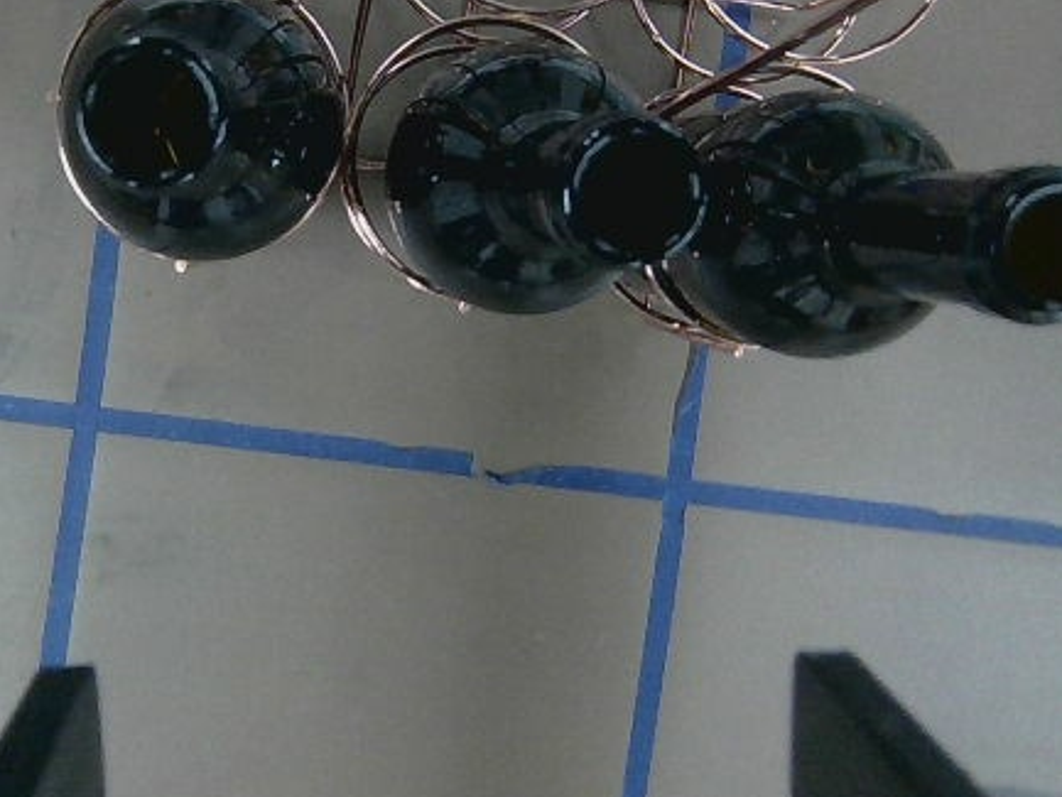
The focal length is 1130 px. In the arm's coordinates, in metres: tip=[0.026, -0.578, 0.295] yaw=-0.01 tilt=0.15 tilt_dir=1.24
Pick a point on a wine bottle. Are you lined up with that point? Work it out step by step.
Wine bottle: pixel (842, 226)
Spot straight below the gripper: (353, 445)
Gap right in the image ≈ 0.107 m
Gap up in the image ≈ 0.071 m
Image right, in the arm's axes = (cos(yaw), sin(yaw)) = (cos(-0.01), sin(-0.01)) = (1.000, -0.010)
Image up, in the arm's axes = (-sin(yaw), cos(yaw)) = (0.010, 1.000)
Move = gap right · image right + gap up · image up = 0.107 · (1.000, -0.010) + 0.071 · (0.010, 1.000) = (0.108, 0.070) m
New position = tip + move = (0.026, -0.578) + (0.108, 0.070) = (0.134, -0.508) m
Length of the move = √(0.108² + 0.070²) = 0.129 m
Lined up (within 0.02 m)? 0.129 ≥ 0.02, so no
